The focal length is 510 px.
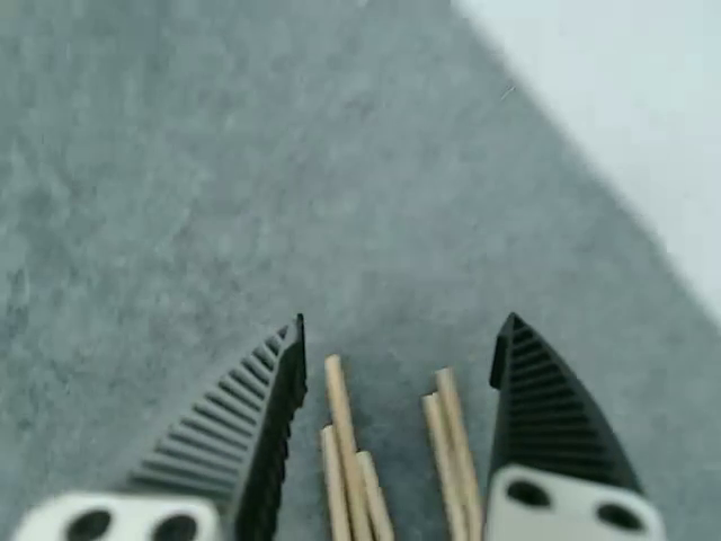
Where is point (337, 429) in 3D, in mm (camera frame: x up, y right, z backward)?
(-66, -5, -208)

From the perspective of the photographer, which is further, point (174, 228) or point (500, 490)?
point (174, 228)

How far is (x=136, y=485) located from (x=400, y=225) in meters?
0.173

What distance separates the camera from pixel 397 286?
232mm

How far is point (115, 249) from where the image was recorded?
0.201 m

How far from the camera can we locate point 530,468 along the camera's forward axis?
0.081 m

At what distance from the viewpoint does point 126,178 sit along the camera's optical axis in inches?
8.12

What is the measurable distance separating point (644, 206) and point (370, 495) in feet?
0.590

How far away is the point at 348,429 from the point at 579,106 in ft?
0.585

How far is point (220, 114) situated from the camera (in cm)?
21.8

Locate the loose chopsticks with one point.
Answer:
[350, 452]

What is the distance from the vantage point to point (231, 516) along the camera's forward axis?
74 millimetres

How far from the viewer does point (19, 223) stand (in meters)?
0.193

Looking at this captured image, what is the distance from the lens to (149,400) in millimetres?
188

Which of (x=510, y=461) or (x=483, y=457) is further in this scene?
(x=483, y=457)

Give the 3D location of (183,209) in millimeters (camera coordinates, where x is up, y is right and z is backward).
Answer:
(24, -69, -211)

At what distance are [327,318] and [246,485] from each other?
142 mm
